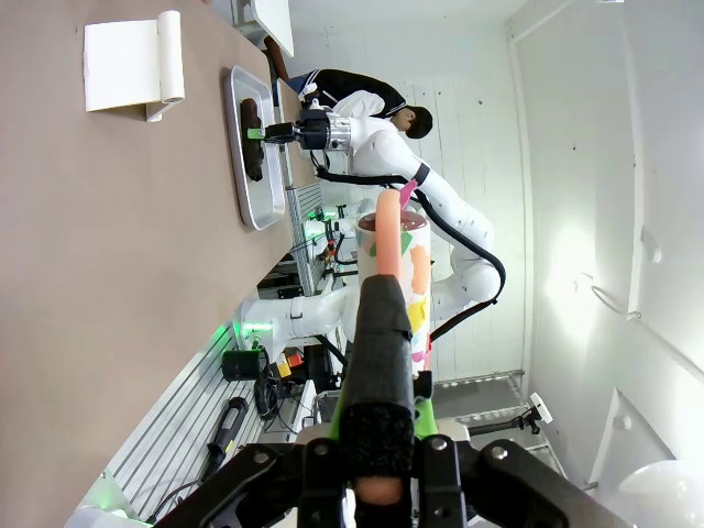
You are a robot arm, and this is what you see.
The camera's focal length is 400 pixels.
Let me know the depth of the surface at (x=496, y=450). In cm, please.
9.3 cm

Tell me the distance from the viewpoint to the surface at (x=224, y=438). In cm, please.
82.6 cm

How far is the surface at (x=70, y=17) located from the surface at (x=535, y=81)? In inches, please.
147.3 in

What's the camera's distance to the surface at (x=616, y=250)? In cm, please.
227.4 cm

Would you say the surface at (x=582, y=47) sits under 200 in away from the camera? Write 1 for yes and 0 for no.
1

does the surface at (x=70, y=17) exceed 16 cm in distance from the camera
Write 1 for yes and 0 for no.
1

